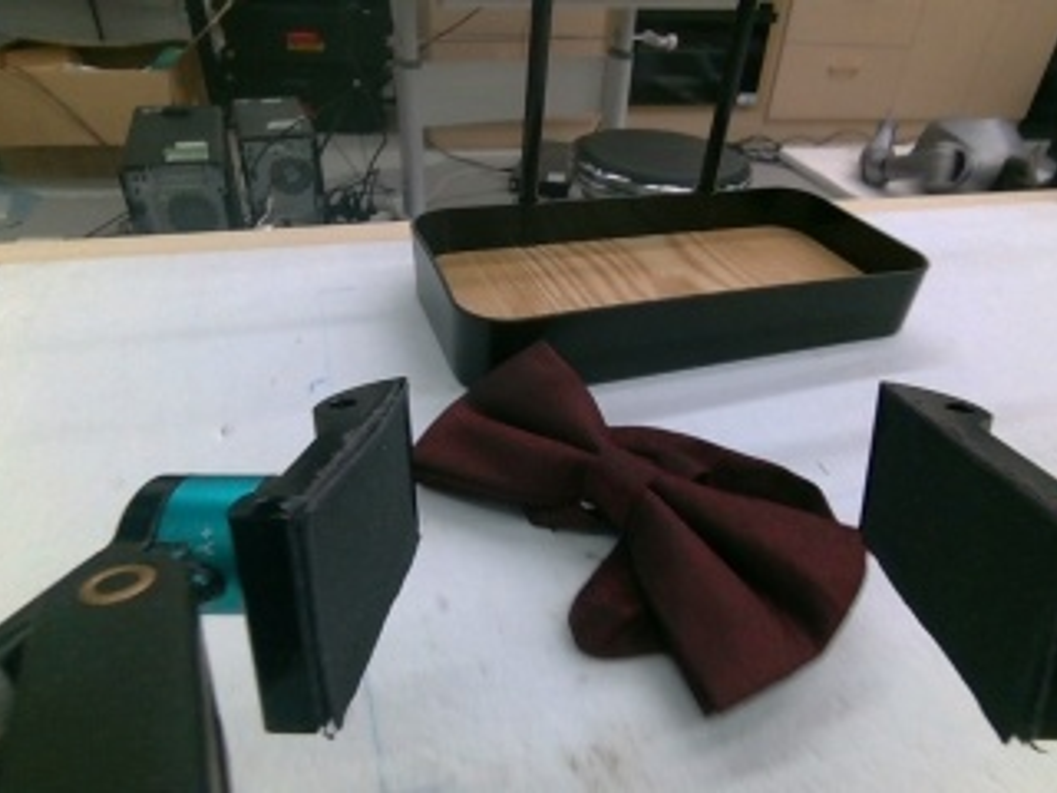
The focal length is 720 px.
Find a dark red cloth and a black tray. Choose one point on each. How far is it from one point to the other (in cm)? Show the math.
Dark red cloth: at (725, 583), depth ~ 16.4 cm
Black tray: at (642, 338), depth ~ 25.3 cm
Difference in the image plane ~ 6.4 cm
Depth difference = 25.3 - 16.4 = 8.9 cm
Straight-line distance = sqrt(difference in the image plane**2 + depth difference**2) = sqrt(6.4**2 + 8.9**2) = 11.0 cm
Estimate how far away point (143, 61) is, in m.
2.07
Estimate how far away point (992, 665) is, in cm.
7.7
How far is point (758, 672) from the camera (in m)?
0.16
